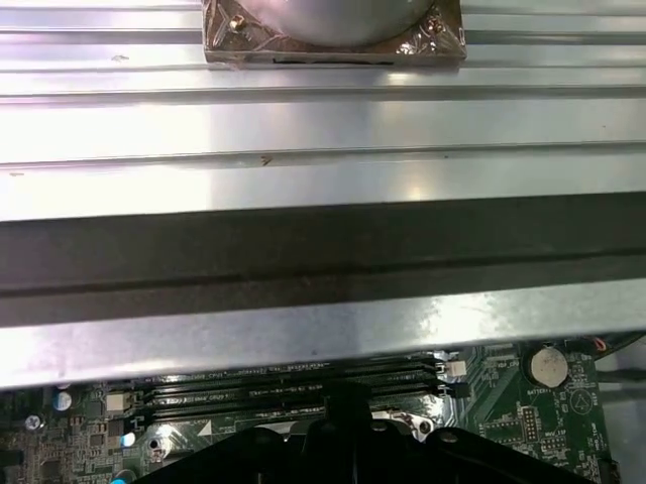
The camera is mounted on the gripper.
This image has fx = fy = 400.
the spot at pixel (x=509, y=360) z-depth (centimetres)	20.5
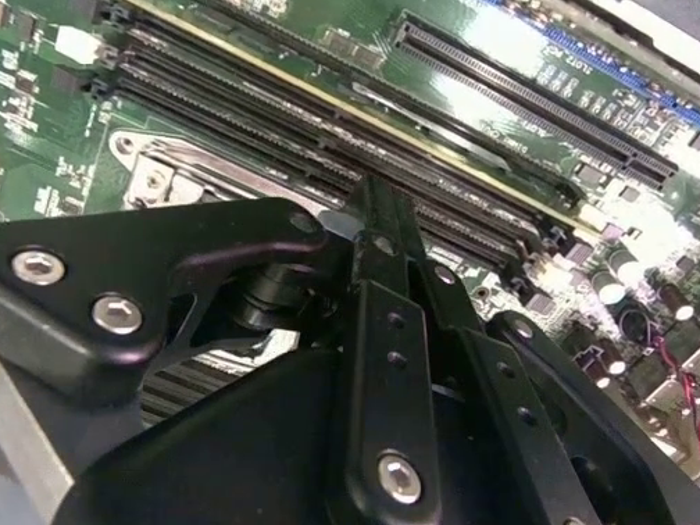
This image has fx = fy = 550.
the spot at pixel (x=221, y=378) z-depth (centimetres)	21.5
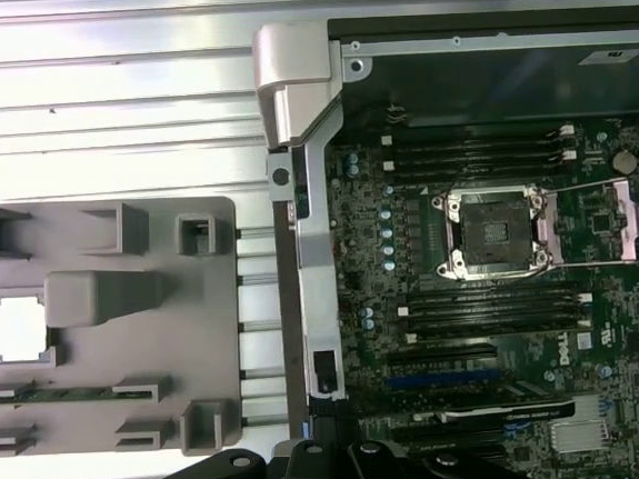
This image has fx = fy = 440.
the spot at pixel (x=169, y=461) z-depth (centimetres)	35.5
